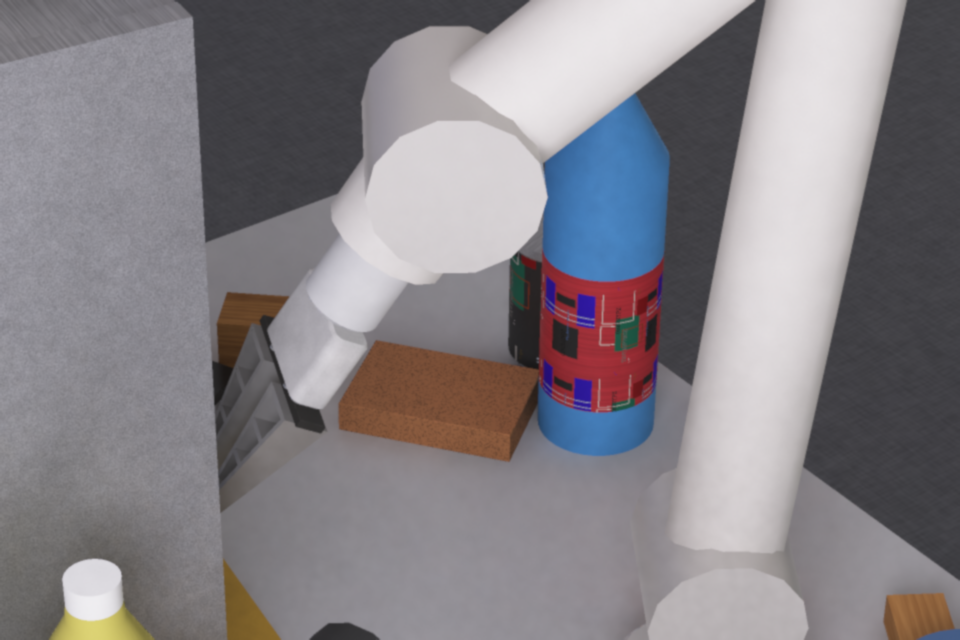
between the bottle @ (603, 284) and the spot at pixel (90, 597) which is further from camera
the bottle @ (603, 284)
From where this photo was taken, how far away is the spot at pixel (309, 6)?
4.28 m
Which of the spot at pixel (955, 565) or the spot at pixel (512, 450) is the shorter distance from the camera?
the spot at pixel (512, 450)
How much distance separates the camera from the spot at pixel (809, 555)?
1.88 m
